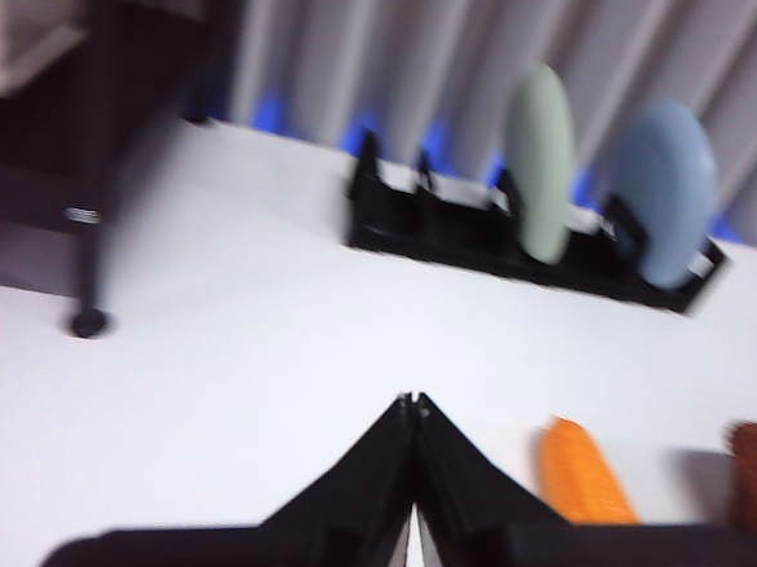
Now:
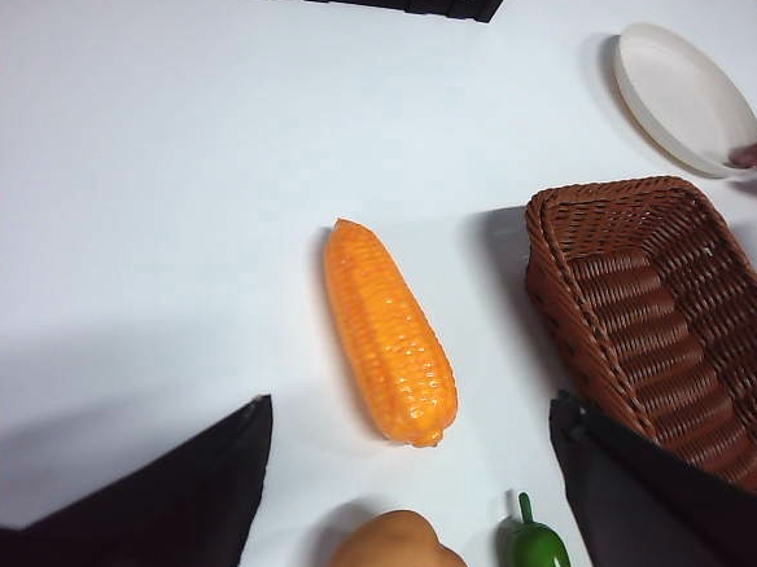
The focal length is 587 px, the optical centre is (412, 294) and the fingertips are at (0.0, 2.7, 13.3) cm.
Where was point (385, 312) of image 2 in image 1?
[594, 482]
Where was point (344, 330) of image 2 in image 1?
[555, 492]
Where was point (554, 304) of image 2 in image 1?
out of view
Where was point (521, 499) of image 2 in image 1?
out of view
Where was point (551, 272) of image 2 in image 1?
out of view
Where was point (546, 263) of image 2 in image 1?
[753, 489]
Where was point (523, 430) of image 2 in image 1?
out of view
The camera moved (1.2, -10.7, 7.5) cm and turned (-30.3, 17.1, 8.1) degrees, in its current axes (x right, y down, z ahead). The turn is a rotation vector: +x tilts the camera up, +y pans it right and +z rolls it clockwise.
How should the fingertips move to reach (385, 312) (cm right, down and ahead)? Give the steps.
Match in image 1: (594, 482)
Lens distortion: small
Corrected for the turn = (594, 482) rotated by (30.3, -17.1, -8.1) degrees = (410, 147)
Parallax in y = 147 - 312 = -165 px
Pixels from centre = 147 - 294 = -147 px
Depth = (focal length * move down - pixels from centre * move ahead) / parallax = (587 * (-10.7) - (-147) * 7.5) / (-165) = (-6280.9 - (-1102.5)) / (-165) = -5178.4 / (-165) = 31.4 cm
Right of the camera = (x - centre x) * depth / focal length = (385 - 412) * 31.4 / 587 = -1.4 cm
Down from the camera = (y - centre y) * depth / focal length = (312 - 294) * 31.4 / 587 = 1.0 cm
From the fingertips = (right, down, depth) - fingertips = (-1.4, 1.0, 31.4) - (0.0, 2.7, 13.3) = (-1.4, -1.7, 18.1) cm
Would closing now pinch that exact spot? no
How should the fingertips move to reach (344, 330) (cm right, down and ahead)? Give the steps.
Match in image 1: (555, 492)
Lens distortion: small
Corrected for the turn = (555, 492) rotated by (30.3, -17.1, -8.1) degrees = (375, 162)
Parallax in y = 162 - 330 = -168 px
Pixels from centre = 162 - 294 = -132 px
Depth = (focal length * move down - pixels from centre * move ahead) / parallax = (587 * (-10.7) - (-132) * 7.5) / (-168) = (-6280.9 - (-990)) / (-168) = -5290.9 / (-168) = 31.5 cm
Right of the camera = (x - centre x) * depth / focal length = (344 - 412) * 31.5 / 587 = -3.6 cm
Down from the camera = (y - centre y) * depth / focal length = (330 - 294) * 31.5 / 587 = 1.9 cm
From the fingertips = (right, down, depth) - fingertips = (-3.6, 1.9, 31.5) - (0.0, 2.7, 13.3) = (-3.6, -0.8, 18.2) cm
Would closing now pinch that exact spot? no
